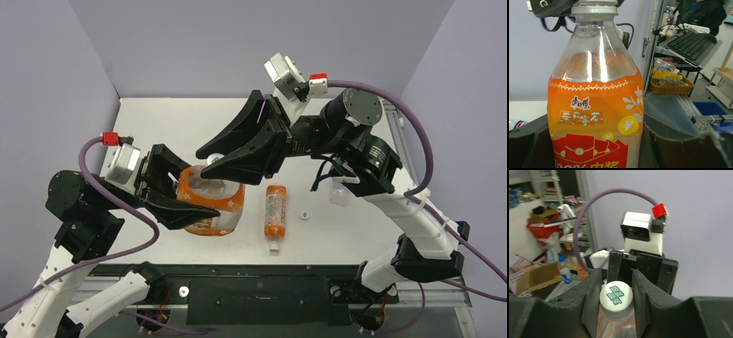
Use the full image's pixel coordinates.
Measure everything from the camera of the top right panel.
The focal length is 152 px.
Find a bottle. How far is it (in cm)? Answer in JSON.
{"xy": [594, 105], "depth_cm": 7.9}
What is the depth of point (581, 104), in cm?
8.0
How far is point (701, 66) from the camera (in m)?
0.57
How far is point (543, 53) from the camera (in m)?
0.81
